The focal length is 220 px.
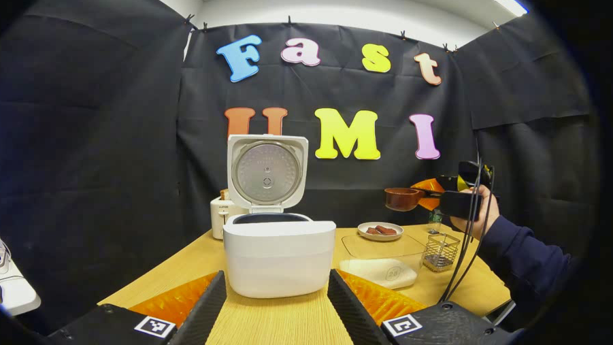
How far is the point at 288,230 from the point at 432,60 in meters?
1.384

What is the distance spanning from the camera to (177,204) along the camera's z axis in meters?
0.921

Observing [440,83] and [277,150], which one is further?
[440,83]

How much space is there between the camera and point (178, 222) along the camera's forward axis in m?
0.918

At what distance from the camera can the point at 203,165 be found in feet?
3.160

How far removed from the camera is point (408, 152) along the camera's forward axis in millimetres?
1043

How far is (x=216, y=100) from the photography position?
989 millimetres

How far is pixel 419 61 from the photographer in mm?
1026

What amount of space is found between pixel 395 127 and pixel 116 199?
1.358m

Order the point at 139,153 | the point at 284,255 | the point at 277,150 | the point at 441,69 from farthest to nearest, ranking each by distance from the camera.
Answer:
1. the point at 441,69
2. the point at 139,153
3. the point at 277,150
4. the point at 284,255

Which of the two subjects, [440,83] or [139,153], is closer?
[139,153]

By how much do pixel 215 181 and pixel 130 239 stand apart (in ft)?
1.690

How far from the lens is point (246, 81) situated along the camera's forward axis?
1.014 metres

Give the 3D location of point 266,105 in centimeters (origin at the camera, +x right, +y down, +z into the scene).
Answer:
(-19.3, -37.8, 102.1)

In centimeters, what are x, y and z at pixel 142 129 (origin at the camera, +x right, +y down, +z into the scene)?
(-70.4, -22.2, 73.0)

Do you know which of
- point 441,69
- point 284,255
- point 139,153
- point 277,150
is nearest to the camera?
point 284,255

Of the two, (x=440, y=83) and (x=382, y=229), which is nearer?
(x=382, y=229)

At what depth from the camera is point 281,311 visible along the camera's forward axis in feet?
1.047

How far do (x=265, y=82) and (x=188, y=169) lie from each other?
644 millimetres

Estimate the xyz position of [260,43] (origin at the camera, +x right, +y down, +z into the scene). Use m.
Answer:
(-0.236, -0.840, 1.020)

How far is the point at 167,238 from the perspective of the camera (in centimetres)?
84.1

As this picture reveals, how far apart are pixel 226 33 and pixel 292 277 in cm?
142.3

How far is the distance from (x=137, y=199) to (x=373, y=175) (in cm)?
110.9
